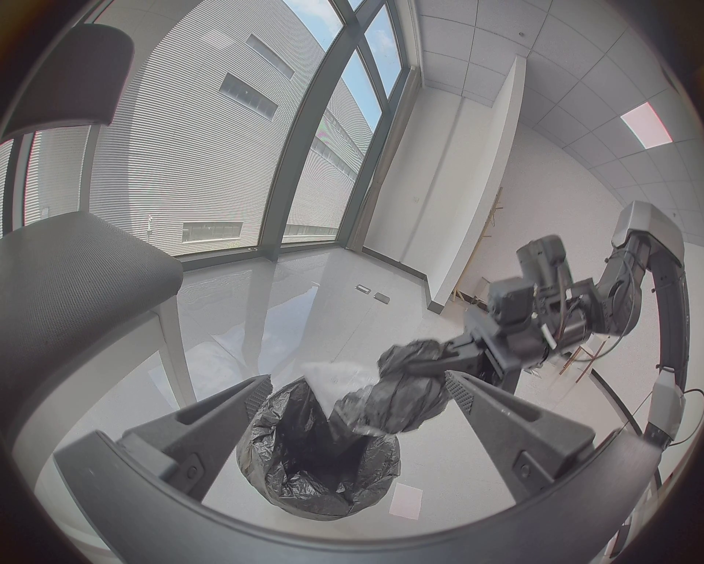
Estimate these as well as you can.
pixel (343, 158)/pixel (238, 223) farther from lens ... pixel (343, 158)
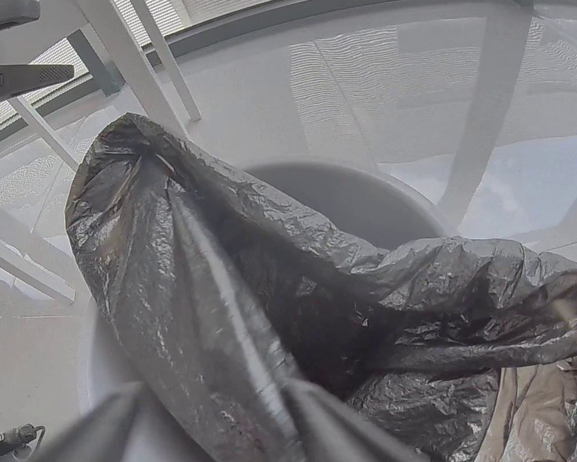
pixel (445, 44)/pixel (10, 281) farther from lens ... pixel (445, 44)
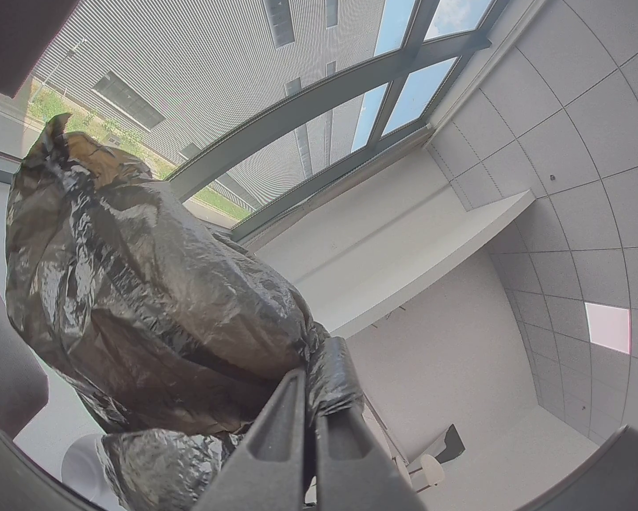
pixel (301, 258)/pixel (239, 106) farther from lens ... pixel (301, 258)
